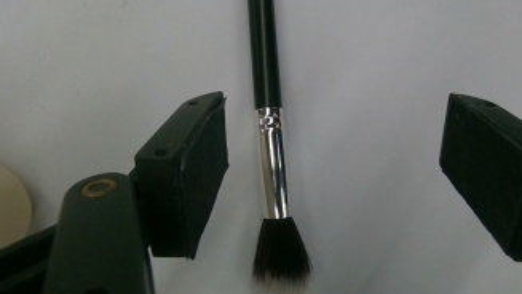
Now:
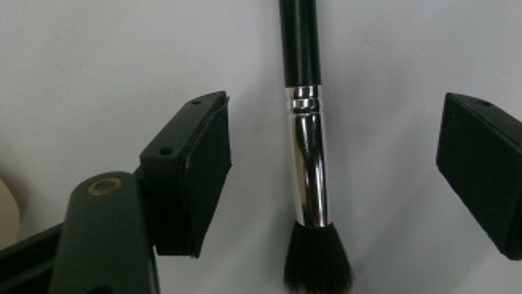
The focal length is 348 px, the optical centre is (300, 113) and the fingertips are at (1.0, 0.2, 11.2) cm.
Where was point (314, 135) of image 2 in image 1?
[278, 146]
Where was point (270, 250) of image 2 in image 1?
[242, 250]
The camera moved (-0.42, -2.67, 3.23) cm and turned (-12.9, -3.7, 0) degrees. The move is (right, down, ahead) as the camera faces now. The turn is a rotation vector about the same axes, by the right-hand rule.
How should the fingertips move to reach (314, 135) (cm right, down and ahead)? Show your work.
Same point in image 1: (278, 146)
Lens distortion: small
Without the rotation = (278, 146) rotated by (12.9, 3.7, 0) degrees = (301, 67)
Shift in y = 67 - 135 = -68 px
Pixels from centre = 67 - 113 = -46 px
Depth = (focal length · move down - pixels from centre · move ahead) / shift = (348 · (-2.67) - (-46) · 3.23) / (-68) = (-929.16 - (-148.58)) / (-68) = -780.58 / (-68) = 11.5 cm
Right of the camera = (x - centre x) · depth / focal length = (314 - 300) · 11.5 / 348 = 0.5 cm
Down from the camera = (y - centre y) · depth / focal length = (135 - 113) · 11.5 / 348 = 0.7 cm
From the fingertips = (right, down, depth) - fingertips = (0.5, 0.7, 11.5) - (1.0, 0.2, 11.2) = (-0.5, 0.5, 0.3) cm
Between the fingers? yes
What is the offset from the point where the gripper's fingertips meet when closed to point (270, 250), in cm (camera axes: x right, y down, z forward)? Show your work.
Same point in image 1: (242, 250)
Lens distortion: small
Without the rotation = (242, 250) rotated by (12.9, 3.7, 0) degrees = (268, 165)
Shift in y = 165 - 250 = -85 px
Pixels from centre = 165 - 113 = 52 px
Depth = (focal length · move down - pixels from centre · move ahead) / shift = (348 · (-2.67) - 52 · 3.23) / (-85) = (-929.16 - 167.96) / (-85) = -1097.12 / (-85) = 12.9 cm
Right of the camera = (x - centre x) · depth / focal length = (270 - 300) · 12.9 / 348 = -1.1 cm
Down from the camera = (y - centre y) · depth / focal length = (250 - 113) · 12.9 / 348 = 5.1 cm
From the fingertips = (right, down, depth) - fingertips = (-1.1, 5.1, 12.9) - (1.0, 0.2, 11.2) = (-2.1, 4.9, 1.7) cm
Between the fingers? no
